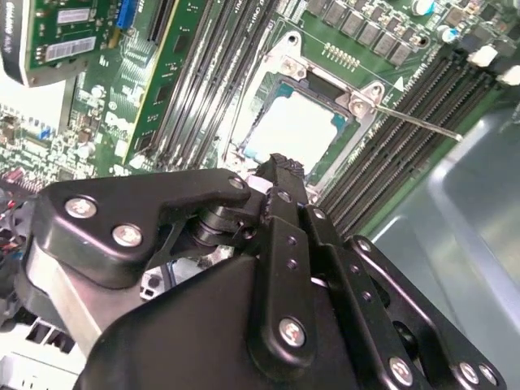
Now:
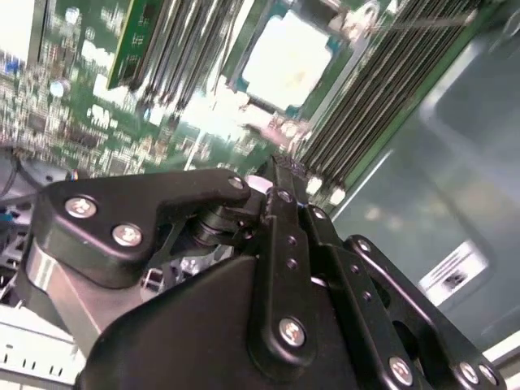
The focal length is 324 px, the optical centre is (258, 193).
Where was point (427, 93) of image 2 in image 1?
[436, 164]
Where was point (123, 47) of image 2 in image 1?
[138, 127]
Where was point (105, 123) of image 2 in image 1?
hidden
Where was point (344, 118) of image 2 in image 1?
[351, 183]
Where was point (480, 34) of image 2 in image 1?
[492, 110]
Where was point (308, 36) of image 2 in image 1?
[314, 112]
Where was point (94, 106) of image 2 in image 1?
[115, 165]
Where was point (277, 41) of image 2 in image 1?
[284, 116]
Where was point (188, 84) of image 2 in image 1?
[200, 149]
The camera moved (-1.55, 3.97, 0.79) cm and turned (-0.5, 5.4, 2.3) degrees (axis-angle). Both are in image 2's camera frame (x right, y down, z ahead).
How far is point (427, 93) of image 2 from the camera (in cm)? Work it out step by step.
Match in image 1: (436, 164)
Lens distortion: small
With the camera's turn undone = (436, 164) rotated by (0.5, -5.4, -2.3) degrees = (397, 156)
Parallax in y = 156 - 93 = 63 px
Pixels from centre = 156 - 193 = -37 px
Depth = (focal length * move down - pixels from centre * move ahead) / parallax = (324 * 3.97 - (-37) * 0.79) / 63 = (1286.28 - (-29.23)) / 63 = 1315.51 / 63 = 20.9 cm
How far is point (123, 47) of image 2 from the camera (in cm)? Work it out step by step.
Match in image 1: (138, 127)
Lens distortion: small
With the camera's turn undone = (138, 127) rotated by (0.5, -5.4, -2.3) degrees = (99, 127)
Parallax in y = 127 - 47 = 80 px
Pixels from centre = 127 - 193 = -66 px
Depth = (focal length * move down - pixels from centre * move ahead) / parallax = (324 * 3.97 - (-66) * 0.79) / 80 = (1286.28 - (-52.14)) / 80 = 1338.42 / 80 = 16.7 cm
